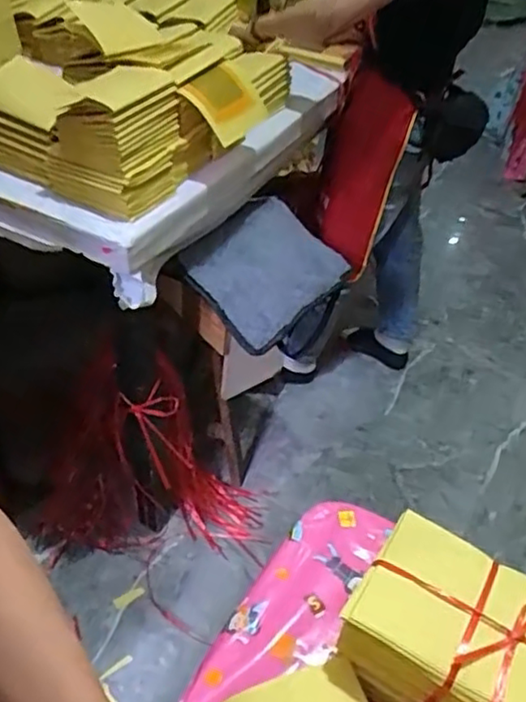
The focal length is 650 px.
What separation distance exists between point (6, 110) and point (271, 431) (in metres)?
1.055

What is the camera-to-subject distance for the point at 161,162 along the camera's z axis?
1.038m

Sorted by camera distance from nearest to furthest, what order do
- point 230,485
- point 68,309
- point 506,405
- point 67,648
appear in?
point 67,648, point 68,309, point 230,485, point 506,405

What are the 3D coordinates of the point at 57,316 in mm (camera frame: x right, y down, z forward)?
(-469, -79, 1458)

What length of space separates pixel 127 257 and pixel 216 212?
297 mm

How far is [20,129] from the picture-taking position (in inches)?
41.30

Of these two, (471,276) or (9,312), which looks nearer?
(9,312)

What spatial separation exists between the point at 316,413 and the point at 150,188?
3.231 feet

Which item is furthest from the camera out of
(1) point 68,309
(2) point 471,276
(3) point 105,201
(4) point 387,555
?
(2) point 471,276

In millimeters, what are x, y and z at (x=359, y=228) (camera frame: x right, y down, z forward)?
(233, -297, 1574)

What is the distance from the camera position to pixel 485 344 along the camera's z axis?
193.7 centimetres

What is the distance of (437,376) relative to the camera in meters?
1.927

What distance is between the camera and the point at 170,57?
1.041 m

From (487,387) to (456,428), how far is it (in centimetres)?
21.4

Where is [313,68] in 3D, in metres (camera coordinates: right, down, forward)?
(0.118, -0.659, 1.507)

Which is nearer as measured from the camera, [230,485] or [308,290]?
[308,290]

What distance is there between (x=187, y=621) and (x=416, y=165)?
1124mm

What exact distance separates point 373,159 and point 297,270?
0.384 m

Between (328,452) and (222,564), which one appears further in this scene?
(328,452)

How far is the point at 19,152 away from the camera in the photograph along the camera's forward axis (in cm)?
105.7

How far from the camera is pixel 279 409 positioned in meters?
1.859

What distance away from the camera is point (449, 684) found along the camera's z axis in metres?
0.480

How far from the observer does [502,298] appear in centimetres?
209.6
